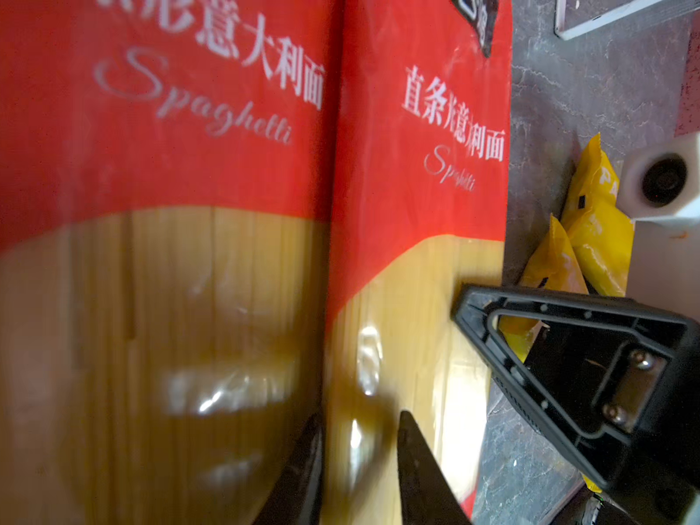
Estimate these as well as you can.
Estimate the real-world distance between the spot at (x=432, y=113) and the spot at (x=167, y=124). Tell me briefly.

It's about 7.3 cm.

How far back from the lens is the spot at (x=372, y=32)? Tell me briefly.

7.8 cm.

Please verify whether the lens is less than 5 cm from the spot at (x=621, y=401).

no

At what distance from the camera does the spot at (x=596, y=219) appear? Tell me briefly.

Depth: 22.3 cm.

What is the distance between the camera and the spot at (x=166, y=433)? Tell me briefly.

Its depth is about 6.4 cm.

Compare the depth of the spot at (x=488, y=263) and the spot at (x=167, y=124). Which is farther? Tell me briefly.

It would be the spot at (x=488, y=263).

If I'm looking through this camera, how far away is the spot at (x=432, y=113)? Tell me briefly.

It's 9.3 cm away.

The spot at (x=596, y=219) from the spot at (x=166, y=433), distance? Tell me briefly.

roughly 28.9 cm

